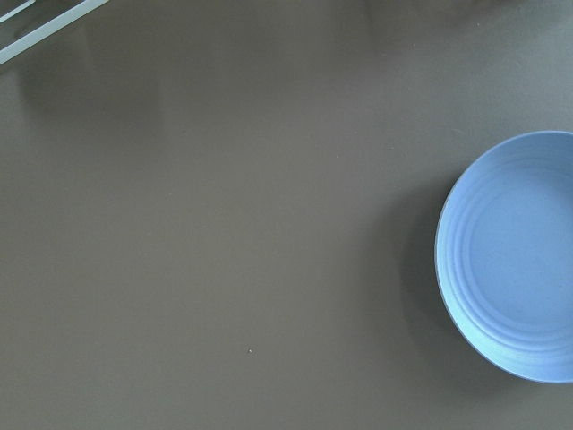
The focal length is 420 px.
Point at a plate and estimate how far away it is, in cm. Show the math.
Location: (515, 261)
Edges: (503, 141), (503, 370)
Size in the image = 370 - 141 = 229 px
Physical size: about 20.0 cm
Depth = focal length * physical size / size in the image = 420 * 20.0 / 229 = 36.7 cm
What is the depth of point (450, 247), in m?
0.381
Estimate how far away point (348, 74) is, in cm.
39.4
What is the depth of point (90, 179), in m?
0.373
